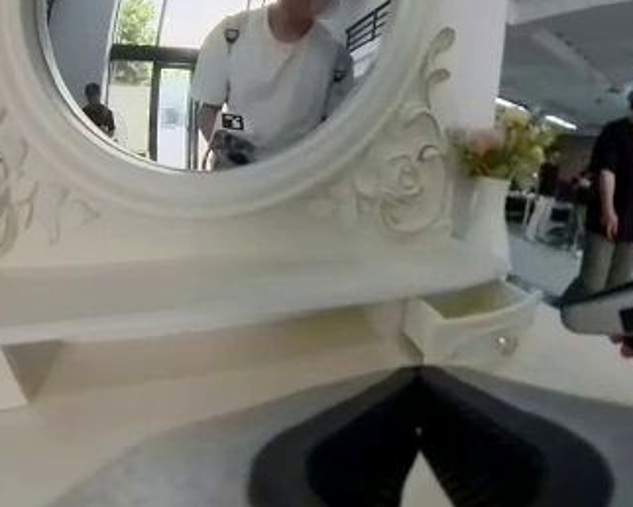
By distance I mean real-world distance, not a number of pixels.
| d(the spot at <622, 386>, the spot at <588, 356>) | 6.2 centimetres. |
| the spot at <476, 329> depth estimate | 25.6 centimetres. |
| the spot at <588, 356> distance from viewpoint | 26.6 centimetres. |
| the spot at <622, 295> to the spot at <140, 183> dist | 44.3 centimetres. |
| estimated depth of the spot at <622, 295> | 14.3 centimetres. |
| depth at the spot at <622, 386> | 20.8 centimetres. |
